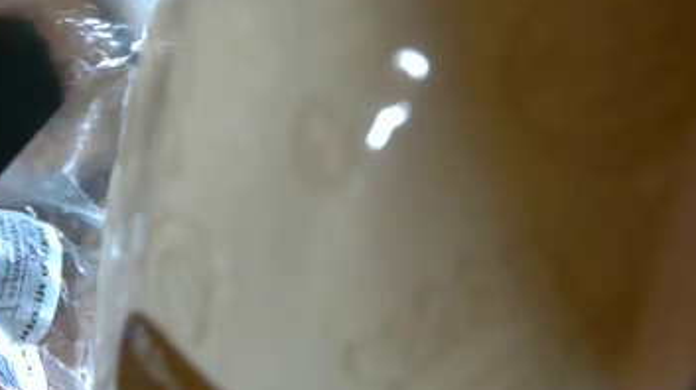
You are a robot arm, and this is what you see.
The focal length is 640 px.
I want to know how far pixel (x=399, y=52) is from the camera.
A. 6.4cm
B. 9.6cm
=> A. 6.4cm
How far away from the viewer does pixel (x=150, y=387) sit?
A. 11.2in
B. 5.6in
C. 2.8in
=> C. 2.8in
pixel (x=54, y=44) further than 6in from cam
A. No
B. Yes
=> A. No
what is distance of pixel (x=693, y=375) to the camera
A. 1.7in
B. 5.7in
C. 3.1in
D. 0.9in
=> C. 3.1in
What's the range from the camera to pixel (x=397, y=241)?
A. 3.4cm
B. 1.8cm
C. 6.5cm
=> C. 6.5cm
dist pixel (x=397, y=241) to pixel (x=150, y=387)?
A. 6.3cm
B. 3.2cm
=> B. 3.2cm
